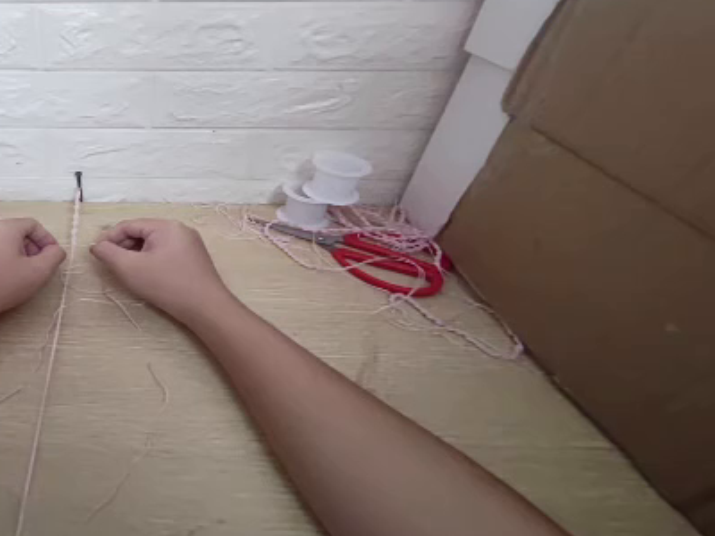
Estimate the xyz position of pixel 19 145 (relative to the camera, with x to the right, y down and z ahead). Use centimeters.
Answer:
(-29.5, -13.6, 45.4)

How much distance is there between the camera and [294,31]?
438 millimetres

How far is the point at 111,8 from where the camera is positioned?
36.5 centimetres

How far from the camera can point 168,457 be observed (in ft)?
1.21

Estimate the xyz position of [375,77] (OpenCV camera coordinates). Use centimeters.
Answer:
(2.6, -21.4, 50.6)

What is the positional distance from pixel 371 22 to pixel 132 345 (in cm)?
38.3

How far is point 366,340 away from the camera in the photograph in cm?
49.1

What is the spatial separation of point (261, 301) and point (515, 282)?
0.18m

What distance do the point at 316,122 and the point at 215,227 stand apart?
163 mm

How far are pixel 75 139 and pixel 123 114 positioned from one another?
59 mm

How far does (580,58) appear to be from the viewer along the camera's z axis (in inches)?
15.79

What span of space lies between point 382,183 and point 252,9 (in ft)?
0.90

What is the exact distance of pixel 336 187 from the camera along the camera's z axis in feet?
1.82

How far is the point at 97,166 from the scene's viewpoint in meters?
0.50

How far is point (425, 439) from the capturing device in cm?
36.3

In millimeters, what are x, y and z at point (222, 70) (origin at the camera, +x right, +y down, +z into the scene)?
(-95, -212, 448)

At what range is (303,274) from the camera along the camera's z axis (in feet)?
1.75
